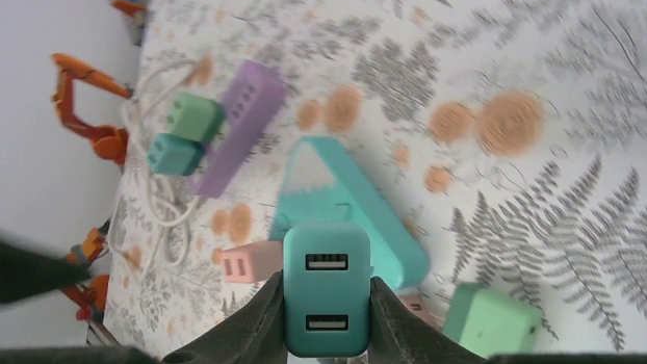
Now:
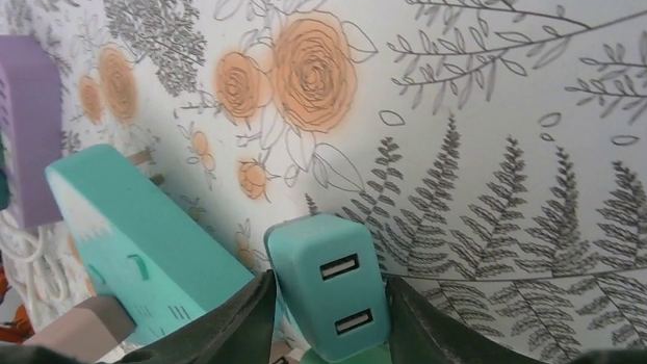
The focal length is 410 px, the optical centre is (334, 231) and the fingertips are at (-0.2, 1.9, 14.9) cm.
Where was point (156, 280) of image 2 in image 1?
[356, 222]
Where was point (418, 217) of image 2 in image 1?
[561, 210]
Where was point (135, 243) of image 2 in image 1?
[352, 196]
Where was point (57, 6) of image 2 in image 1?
[311, 56]
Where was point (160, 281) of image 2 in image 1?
[361, 223]
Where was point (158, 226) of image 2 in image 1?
[364, 192]
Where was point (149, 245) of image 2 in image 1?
[360, 200]
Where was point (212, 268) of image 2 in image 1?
[395, 227]
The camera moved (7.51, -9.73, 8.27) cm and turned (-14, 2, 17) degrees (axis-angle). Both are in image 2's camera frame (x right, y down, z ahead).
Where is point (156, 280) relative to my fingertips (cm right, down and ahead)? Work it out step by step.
Match in image 1: (356, 222)
Lens distortion: small
Corrected for the turn = (356, 222) rotated by (14, -2, -17) degrees = (323, 117)
Disparity in x = 323 - 156 = 167 px
Pixels from centre = 323 - 334 = -11 px
Depth = (focal length * move right - pixels from centre * move ahead) / disparity = (410 * 7.51 - (-11) * 8.27) / 167 = (3079.1 - (-90.97)) / 167 = 3170.07 / 167 = 19.0 cm
Right of the camera = (x - centre x) * depth / focal length = (156 - 334) * 19.0 / 410 = -8.2 cm
Down from the camera = (y - centre y) * depth / focal length = (280 - 231) * 19.0 / 410 = 2.3 cm
Offset = (right, down, depth) - fingertips = (-8.2, 2.3, 19.0) - (-0.2, 1.9, 14.9) = (-8.0, 0.4, 4.1) cm
Between the fingers? no
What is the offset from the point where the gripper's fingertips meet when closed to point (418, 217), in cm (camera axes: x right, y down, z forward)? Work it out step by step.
Match in image 1: (561, 210)
Lens distortion: small
Corrected for the turn = (561, 210) rotated by (14, -2, -17) degrees = (525, 41)
Disparity in y = 41 - 217 = -176 px
Pixels from centre = 41 - 231 = -190 px
Depth = (focal length * move down - pixels from centre * move ahead) / disparity = (410 * (-9.73) - (-190) * 8.27) / (-176) = (-3989.3 - (-1571.3)) / (-176) = -2418 / (-176) = 13.7 cm
Right of the camera = (x - centre x) * depth / focal length = (418 - 334) * 13.7 / 410 = 2.8 cm
Down from the camera = (y - centre y) * depth / focal length = (217 - 231) * 13.7 / 410 = -0.5 cm
Offset = (right, down, depth) - fingertips = (2.8, -0.5, 13.7) - (-0.2, 1.9, 14.9) = (3.0, -2.4, -1.2) cm
Between the fingers? no
